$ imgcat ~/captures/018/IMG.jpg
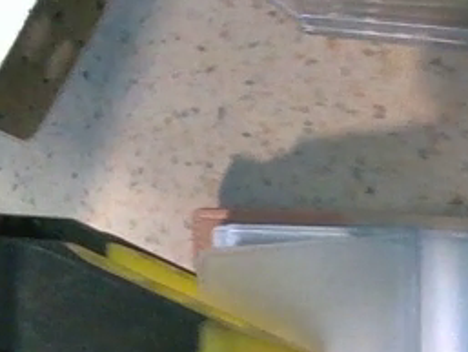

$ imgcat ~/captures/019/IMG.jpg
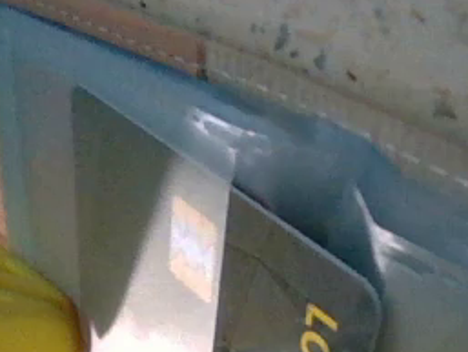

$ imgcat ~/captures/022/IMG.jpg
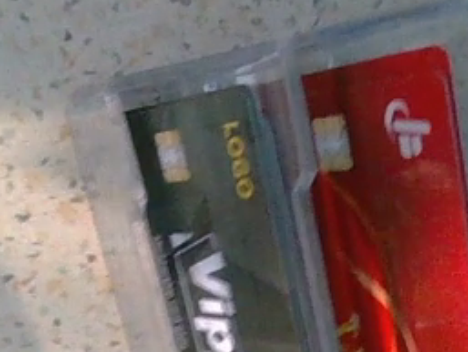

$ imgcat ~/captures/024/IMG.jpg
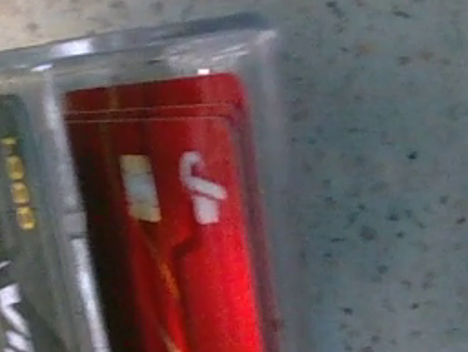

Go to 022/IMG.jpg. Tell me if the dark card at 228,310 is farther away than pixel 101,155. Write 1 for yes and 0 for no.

0

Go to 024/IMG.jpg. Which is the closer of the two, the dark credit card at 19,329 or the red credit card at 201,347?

The red credit card.

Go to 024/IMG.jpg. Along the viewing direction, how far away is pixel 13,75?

Approx. 112 millimeters.

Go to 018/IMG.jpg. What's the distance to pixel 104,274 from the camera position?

Approx. 123 millimeters.

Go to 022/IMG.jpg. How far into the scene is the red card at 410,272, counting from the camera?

Approx. 138 millimeters.

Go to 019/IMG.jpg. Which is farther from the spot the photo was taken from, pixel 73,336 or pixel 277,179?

Pixel 73,336.

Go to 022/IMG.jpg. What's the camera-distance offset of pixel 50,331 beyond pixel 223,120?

Approx. 48 millimeters.

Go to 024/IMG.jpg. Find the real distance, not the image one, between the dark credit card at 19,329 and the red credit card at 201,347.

Approx. 42 millimeters.

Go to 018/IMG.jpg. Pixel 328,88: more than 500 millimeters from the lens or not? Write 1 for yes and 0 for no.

0

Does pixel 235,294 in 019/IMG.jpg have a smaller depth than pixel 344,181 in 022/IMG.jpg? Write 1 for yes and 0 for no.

1

